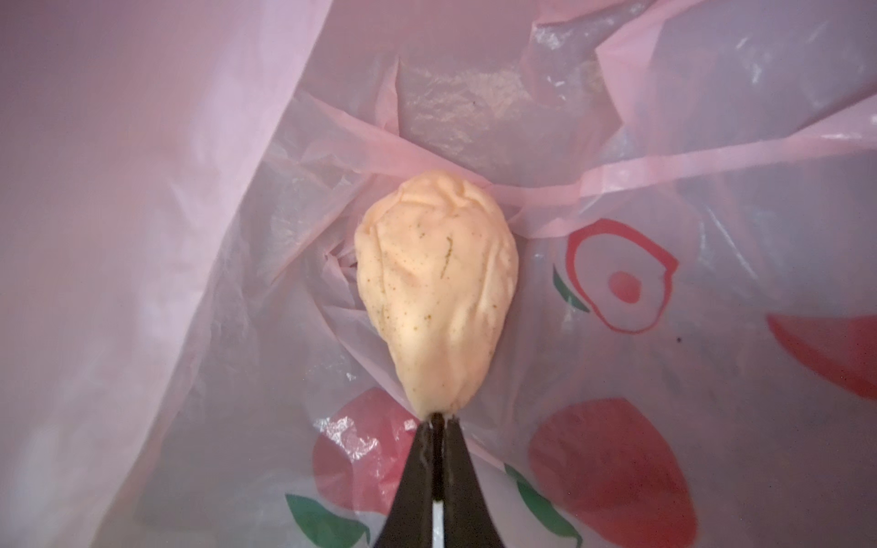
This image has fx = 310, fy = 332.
1. how wide the beige lumpy fruit near (x=436, y=254) is (cm)? Leave out the unit.
6
